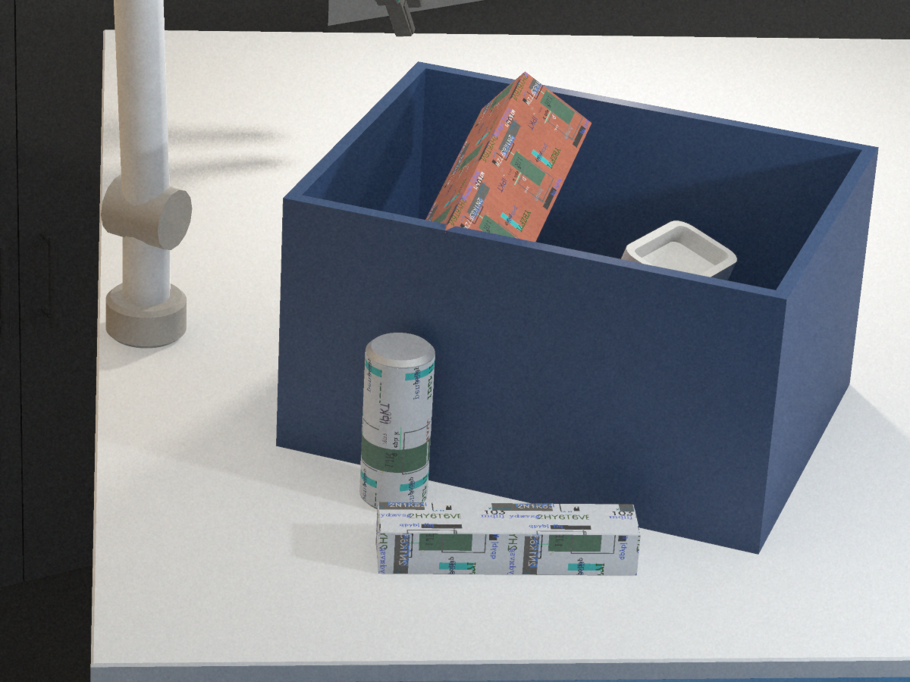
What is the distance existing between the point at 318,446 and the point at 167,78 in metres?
0.766

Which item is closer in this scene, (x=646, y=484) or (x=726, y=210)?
(x=646, y=484)

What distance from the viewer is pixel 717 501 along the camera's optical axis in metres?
2.438

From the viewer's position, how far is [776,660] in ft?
7.607

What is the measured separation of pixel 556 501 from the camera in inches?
97.92

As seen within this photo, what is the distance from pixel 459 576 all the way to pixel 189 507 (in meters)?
0.225

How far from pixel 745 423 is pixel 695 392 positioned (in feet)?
0.142

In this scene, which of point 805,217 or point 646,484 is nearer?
point 646,484

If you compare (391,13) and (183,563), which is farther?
(391,13)

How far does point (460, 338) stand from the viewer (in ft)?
8.049

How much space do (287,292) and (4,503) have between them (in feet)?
4.483

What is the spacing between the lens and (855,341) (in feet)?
9.081

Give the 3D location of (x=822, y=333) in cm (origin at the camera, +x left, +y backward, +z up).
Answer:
(-29.0, -251.8, 0.6)

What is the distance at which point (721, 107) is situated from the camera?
10.513 feet

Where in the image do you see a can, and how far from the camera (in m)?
[396, 419], 2.430 m

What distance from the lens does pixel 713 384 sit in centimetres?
239.5

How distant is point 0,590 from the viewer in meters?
3.826

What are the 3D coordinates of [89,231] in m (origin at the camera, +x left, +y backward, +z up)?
(0.420, -3.669, 0.126)
